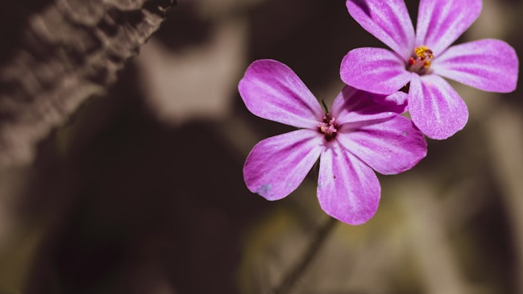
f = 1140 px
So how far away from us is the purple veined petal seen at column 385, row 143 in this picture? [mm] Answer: ~87 millimetres.
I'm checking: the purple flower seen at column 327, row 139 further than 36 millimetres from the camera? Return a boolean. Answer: True
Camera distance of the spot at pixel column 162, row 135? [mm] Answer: ~120 millimetres.
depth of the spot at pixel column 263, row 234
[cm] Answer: ~11.8 centimetres.
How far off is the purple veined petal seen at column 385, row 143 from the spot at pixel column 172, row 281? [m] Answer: ~0.033 metres.
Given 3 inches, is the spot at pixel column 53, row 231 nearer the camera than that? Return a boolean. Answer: False
